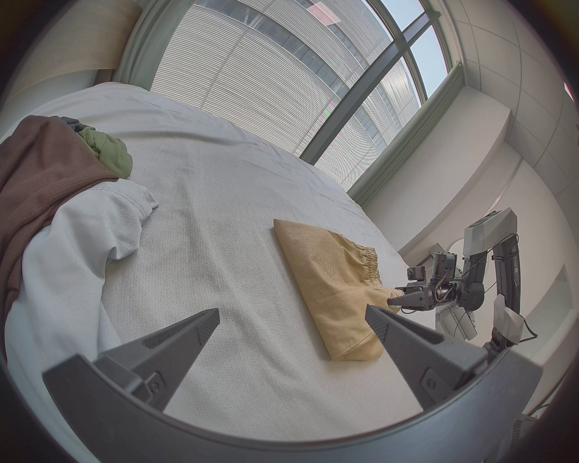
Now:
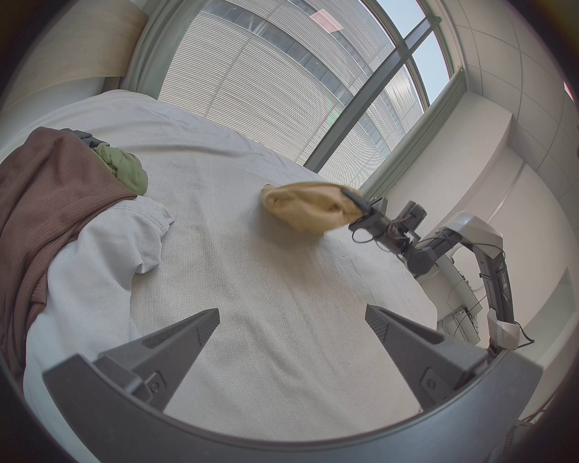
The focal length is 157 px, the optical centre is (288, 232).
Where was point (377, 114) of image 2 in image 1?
[374, 109]
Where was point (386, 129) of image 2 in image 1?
[382, 123]
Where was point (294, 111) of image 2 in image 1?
[289, 103]
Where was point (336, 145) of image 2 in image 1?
[332, 138]
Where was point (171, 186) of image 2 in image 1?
[158, 170]
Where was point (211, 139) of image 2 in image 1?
[204, 128]
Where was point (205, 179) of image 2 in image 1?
[194, 165]
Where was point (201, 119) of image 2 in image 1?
[194, 110]
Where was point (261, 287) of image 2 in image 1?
[252, 277]
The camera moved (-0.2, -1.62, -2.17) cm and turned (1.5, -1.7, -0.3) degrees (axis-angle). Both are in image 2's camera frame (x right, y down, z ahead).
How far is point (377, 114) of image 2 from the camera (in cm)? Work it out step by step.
Match in image 1: (374, 109)
Lens distortion: too large to triangulate
Estimated depth ≈ 116.4 cm
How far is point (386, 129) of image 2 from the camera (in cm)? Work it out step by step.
Match in image 1: (382, 123)
Lens distortion: too large to triangulate
Estimated depth ≈ 130.6 cm
